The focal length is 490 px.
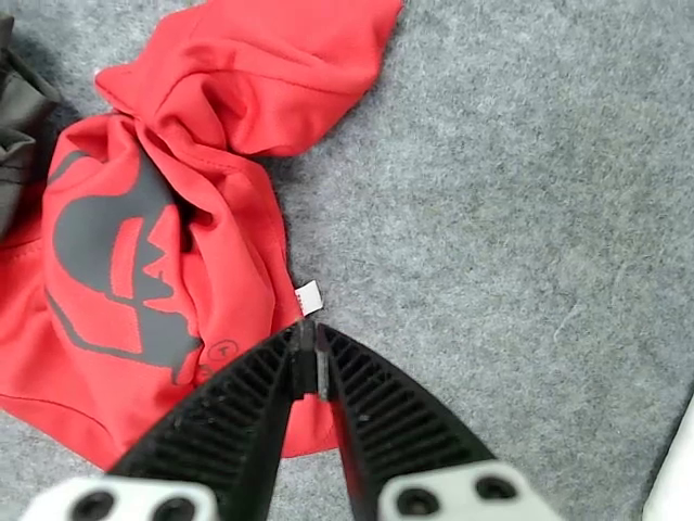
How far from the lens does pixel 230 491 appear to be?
7.7 cm

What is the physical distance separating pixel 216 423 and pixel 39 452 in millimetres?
215

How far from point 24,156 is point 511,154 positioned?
20.0 centimetres

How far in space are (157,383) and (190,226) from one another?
2.36 inches

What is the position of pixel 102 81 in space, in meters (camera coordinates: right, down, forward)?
(-0.084, -0.063, 0.181)

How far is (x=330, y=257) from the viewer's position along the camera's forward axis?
227 mm

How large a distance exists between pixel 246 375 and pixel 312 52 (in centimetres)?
12.6

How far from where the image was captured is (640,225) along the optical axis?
0.224 m

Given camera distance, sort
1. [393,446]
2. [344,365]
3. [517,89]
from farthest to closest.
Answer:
1. [517,89]
2. [344,365]
3. [393,446]

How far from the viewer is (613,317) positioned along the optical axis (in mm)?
234

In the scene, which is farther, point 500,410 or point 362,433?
point 500,410

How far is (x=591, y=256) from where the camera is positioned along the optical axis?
228 millimetres

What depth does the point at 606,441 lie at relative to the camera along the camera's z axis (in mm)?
246

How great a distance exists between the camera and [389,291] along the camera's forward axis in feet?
0.760

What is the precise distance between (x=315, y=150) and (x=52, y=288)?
117 millimetres

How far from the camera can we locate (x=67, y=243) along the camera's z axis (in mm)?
178

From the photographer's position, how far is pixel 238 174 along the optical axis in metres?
0.189

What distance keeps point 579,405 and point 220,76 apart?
222mm

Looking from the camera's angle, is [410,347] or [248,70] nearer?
[248,70]

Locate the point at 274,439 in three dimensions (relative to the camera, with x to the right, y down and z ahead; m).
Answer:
(-0.013, 0.039, 0.106)

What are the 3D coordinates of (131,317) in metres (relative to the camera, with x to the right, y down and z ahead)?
(-0.075, 0.023, 0.184)

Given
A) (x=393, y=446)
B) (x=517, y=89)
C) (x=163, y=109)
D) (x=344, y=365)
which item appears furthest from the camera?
(x=517, y=89)

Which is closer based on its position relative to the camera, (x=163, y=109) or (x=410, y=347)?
(x=163, y=109)
